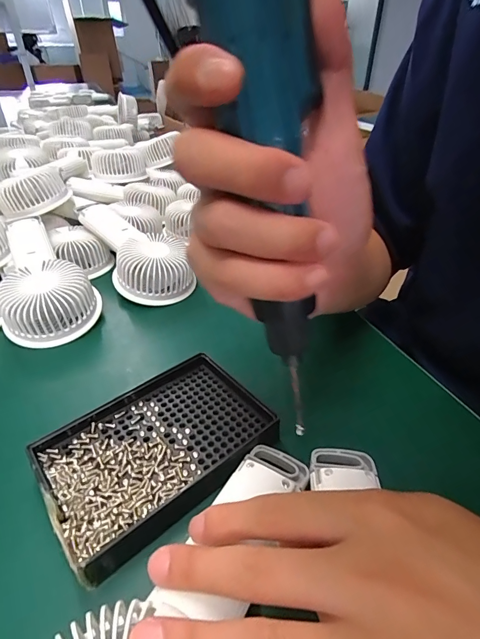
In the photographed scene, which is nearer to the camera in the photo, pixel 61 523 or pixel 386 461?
pixel 61 523

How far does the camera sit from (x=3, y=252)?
1.342 feet

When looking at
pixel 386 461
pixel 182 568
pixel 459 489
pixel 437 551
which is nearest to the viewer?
pixel 437 551

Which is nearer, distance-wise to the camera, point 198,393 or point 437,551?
point 437,551

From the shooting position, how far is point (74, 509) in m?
0.20

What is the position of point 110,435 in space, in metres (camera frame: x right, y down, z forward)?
(-0.087, 0.078, 0.246)

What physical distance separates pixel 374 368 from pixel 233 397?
131 mm

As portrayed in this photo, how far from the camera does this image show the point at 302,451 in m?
0.30

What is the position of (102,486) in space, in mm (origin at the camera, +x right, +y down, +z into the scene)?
(-81, 98, 215)

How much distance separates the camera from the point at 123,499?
8.25 inches

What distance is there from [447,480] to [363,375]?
0.317ft

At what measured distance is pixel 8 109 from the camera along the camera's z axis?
2.16 meters

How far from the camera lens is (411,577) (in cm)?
12.6

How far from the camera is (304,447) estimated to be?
303 millimetres

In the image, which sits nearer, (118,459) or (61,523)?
(61,523)

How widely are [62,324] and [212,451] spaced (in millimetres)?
201

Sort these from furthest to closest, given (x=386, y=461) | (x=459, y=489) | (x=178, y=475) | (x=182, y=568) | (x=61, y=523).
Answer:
(x=386, y=461), (x=459, y=489), (x=178, y=475), (x=61, y=523), (x=182, y=568)

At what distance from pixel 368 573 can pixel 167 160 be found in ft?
2.21

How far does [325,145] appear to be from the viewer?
156mm

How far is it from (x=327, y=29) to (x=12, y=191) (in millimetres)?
436

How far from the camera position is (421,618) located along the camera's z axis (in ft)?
0.39

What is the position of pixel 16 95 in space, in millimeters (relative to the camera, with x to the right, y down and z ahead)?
(-1315, -1324, 2162)

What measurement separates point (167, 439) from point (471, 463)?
219 mm
